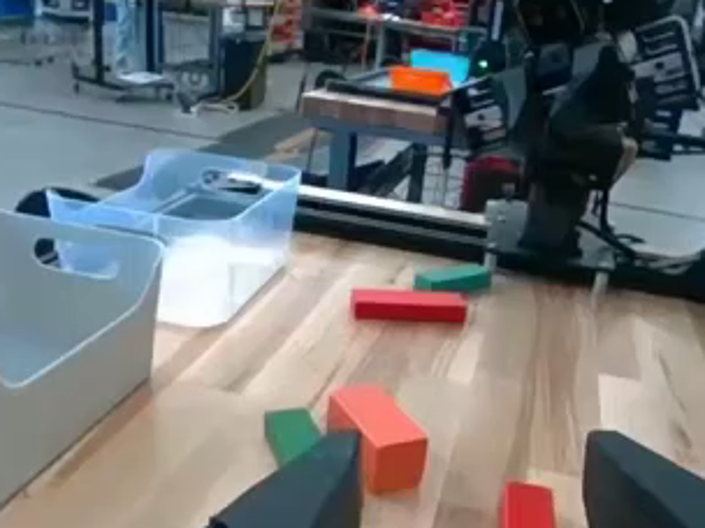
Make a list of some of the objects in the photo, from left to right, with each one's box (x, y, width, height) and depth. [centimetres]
white plastic container: [49, 151, 250, 176]; 50.2 cm
black computer tower: [220, 35, 47, 76]; 487.4 cm
green block: [264, 408, 58, 60]; 40.6 cm
orange block: [327, 384, 102, 109]; 37.8 cm
red block: [352, 289, 116, 35]; 58.6 cm
orange plastic bin: [392, 65, 60, 32]; 184.5 cm
green block: [415, 264, 77, 30]; 66.8 cm

